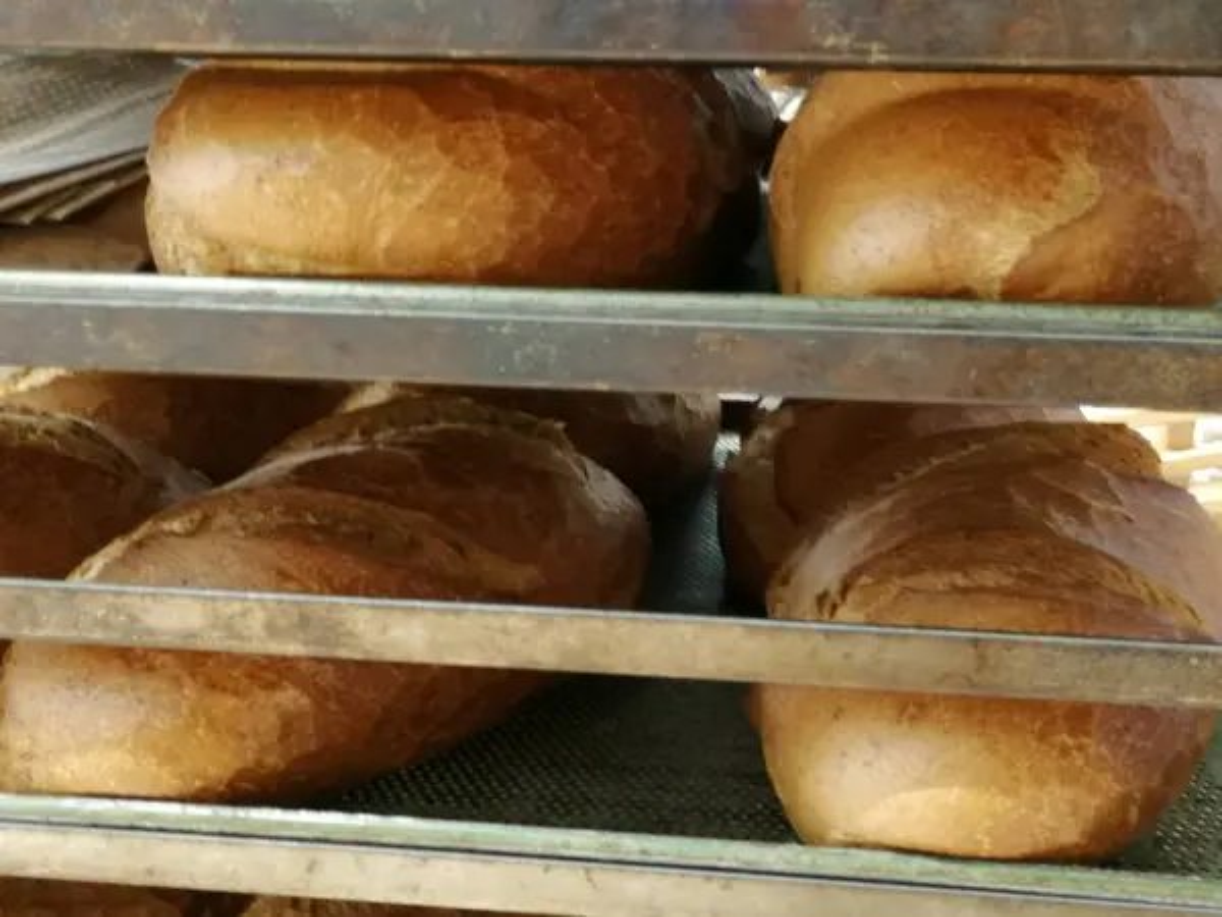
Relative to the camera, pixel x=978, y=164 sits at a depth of 0.856 m.
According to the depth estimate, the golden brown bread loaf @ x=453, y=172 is 0.889 m from the camera.
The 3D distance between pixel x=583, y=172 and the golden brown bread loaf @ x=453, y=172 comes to 0.065 m.
